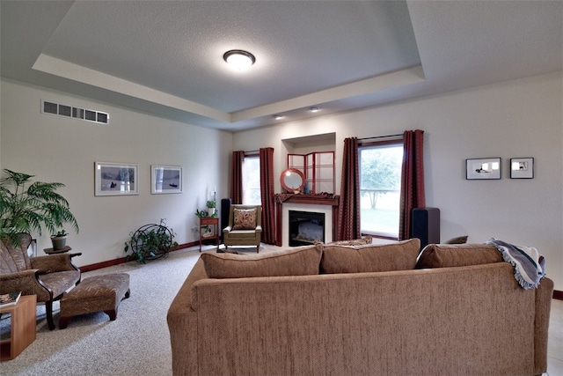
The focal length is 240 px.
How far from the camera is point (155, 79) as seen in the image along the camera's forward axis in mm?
3451

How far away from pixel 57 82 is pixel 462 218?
5.58 metres

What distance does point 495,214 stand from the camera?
3.12m

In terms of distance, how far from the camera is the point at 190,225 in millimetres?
5180

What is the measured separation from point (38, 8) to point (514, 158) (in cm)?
493

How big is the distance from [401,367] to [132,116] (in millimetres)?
4835

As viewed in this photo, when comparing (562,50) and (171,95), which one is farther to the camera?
(171,95)

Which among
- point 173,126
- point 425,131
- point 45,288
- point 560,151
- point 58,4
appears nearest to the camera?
point 58,4

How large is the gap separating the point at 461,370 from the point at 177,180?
4821 mm

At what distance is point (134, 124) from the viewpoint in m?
4.23

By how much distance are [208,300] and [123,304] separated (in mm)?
2033

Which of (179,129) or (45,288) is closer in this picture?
(45,288)

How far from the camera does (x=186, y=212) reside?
5.09m

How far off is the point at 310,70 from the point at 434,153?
2.12 meters

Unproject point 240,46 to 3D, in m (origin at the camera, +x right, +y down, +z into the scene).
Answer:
(-0.44, -1.52, 2.62)

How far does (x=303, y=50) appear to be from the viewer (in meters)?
2.72

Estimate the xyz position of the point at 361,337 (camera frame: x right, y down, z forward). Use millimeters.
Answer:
(452, 849, 1388)

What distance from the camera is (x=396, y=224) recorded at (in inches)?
155

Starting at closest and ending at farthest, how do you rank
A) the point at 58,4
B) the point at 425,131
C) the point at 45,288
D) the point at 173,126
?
the point at 58,4
the point at 45,288
the point at 425,131
the point at 173,126

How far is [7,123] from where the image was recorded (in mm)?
3035

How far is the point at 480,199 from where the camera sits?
10.5 feet

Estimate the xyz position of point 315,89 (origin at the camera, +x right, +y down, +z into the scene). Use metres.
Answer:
(0.53, -1.55, 3.84)
